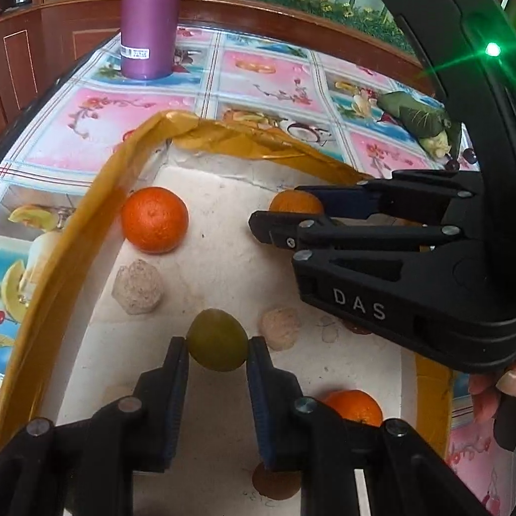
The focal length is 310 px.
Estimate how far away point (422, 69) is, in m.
0.86
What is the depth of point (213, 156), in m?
0.19
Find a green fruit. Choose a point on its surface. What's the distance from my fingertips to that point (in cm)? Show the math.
Where the fingertips would meet: at (215, 346), depth ≈ 13.1 cm
Green fruit: at (216, 336), depth ≈ 11.4 cm
Ahead = object depth - fingertip depth = 11.4 - 13.1 = -1.7 cm
Right of the fingertips ≈ 0.0 cm
Down from the fingertips ≈ -0.8 cm
Distance = √(ahead² + right² + down²) = √((-1.7)² + 0.0² + (-0.8)²) = 1.9 cm
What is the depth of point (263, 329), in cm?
15.3
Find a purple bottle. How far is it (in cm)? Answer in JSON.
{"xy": [144, 60], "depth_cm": 26.9}
